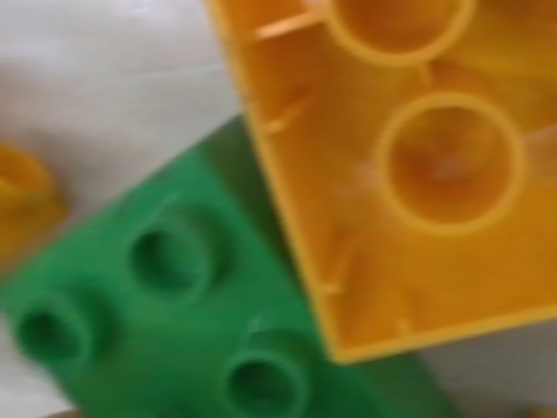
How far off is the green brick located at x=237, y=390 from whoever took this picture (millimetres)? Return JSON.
{"value_mm": 70}
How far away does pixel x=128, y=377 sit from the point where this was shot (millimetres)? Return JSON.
{"value_mm": 74}
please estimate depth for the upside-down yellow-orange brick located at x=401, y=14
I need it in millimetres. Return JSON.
{"value_mm": 71}
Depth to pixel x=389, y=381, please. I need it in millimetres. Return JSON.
{"value_mm": 75}
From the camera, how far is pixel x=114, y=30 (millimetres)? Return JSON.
{"value_mm": 85}
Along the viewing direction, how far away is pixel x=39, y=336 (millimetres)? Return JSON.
{"value_mm": 74}
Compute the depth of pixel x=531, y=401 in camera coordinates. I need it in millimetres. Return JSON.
{"value_mm": 89}
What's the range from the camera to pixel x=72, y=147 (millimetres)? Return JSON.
{"value_mm": 92}
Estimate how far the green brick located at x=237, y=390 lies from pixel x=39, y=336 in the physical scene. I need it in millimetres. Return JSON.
{"value_mm": 22}
